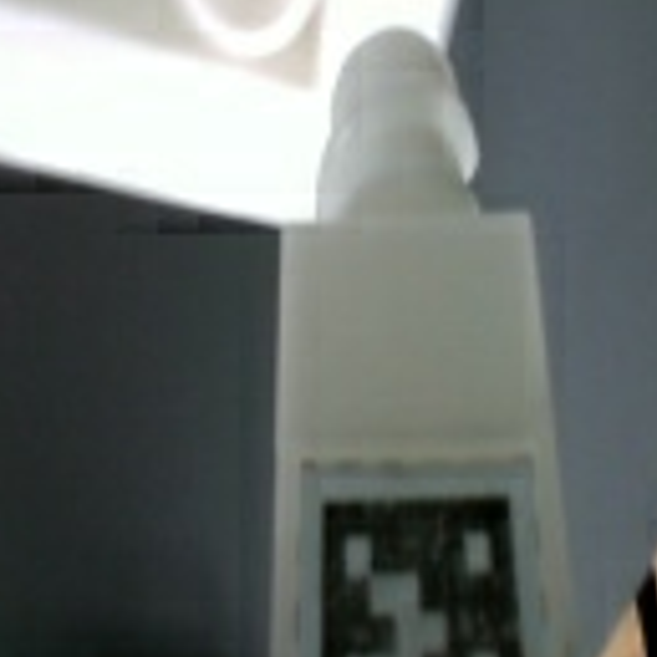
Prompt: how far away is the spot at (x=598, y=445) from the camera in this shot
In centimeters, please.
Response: 28.9 cm

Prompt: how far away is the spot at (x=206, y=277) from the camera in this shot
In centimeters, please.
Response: 24.6 cm

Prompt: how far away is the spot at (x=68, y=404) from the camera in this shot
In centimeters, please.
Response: 26.8 cm

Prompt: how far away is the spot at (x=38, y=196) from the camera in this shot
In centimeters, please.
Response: 23.2 cm

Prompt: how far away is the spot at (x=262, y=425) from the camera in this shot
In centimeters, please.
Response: 27.6 cm

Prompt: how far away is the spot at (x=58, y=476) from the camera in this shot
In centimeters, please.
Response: 28.4 cm

